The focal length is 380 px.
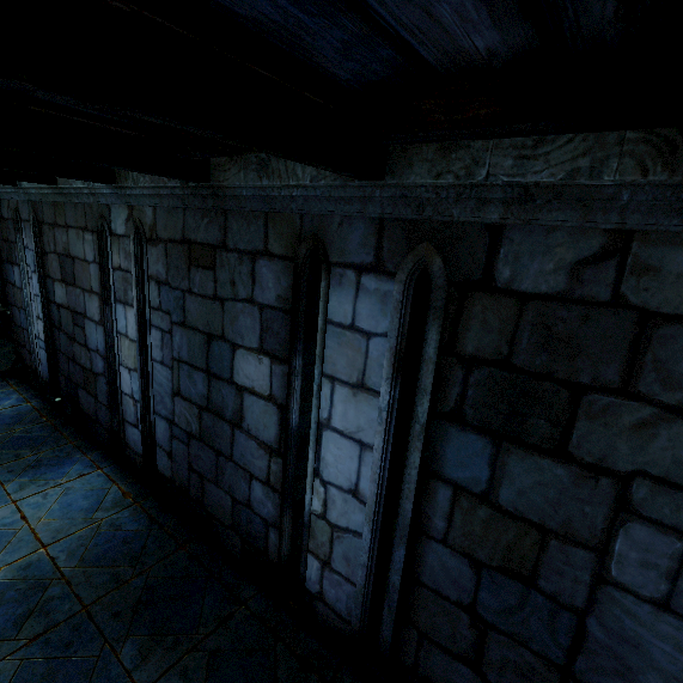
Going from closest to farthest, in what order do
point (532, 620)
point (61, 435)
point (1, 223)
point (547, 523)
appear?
point (547, 523) < point (532, 620) < point (61, 435) < point (1, 223)

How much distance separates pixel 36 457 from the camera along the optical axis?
596 centimetres

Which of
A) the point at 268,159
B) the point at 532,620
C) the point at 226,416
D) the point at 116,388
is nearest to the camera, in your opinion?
the point at 532,620

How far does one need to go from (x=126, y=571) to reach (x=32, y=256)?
6.13m

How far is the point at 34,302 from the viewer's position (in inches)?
297

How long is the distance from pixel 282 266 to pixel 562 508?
2.65 meters

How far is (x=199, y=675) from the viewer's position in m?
3.29

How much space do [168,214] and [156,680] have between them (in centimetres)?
441

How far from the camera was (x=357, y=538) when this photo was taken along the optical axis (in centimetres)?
330

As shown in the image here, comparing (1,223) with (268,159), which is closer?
(268,159)

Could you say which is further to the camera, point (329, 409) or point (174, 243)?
point (174, 243)

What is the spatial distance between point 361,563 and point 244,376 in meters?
2.03

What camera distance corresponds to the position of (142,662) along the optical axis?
11.0 ft

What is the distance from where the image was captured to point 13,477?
546 cm

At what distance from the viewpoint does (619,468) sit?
2.06 m

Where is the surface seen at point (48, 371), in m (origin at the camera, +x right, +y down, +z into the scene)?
(-5.90, 0.60, 7.63)

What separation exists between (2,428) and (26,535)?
315 centimetres

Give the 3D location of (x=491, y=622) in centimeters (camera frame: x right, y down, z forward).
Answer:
(104, 195, 266)

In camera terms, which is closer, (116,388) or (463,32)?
(463,32)

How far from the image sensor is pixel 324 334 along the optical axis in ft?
10.3

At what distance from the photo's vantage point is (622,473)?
2.05 metres

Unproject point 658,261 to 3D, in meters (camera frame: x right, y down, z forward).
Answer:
(1.50, -0.38, 1.84)

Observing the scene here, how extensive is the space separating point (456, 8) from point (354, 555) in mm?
3614
